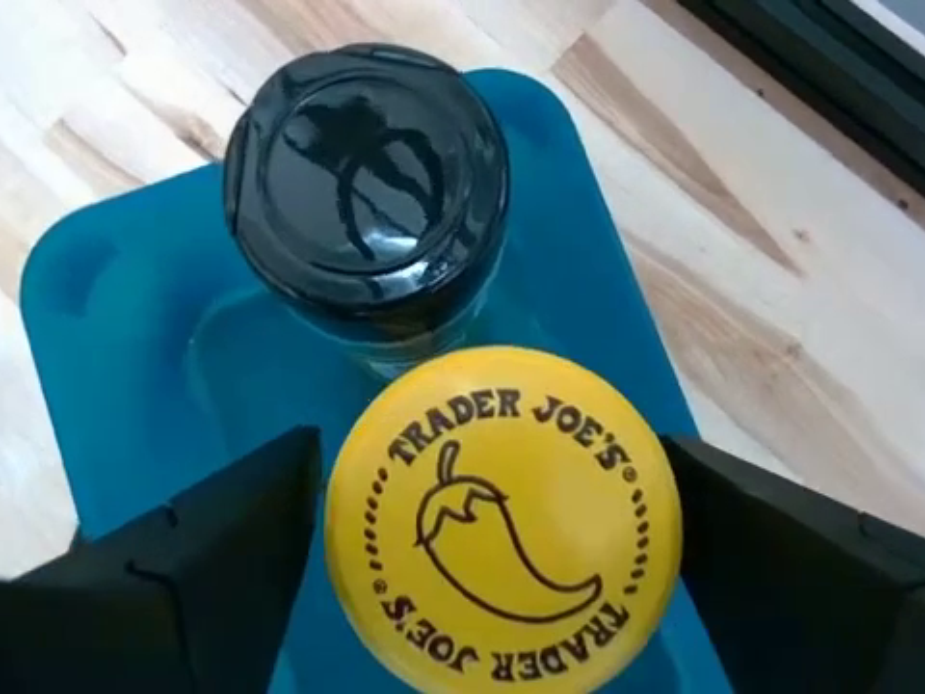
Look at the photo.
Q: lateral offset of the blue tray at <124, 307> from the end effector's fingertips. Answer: It's 3.5 inches to the left.
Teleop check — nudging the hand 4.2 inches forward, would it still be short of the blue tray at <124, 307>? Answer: nope
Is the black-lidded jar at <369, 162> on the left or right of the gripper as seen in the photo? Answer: Looks like left.
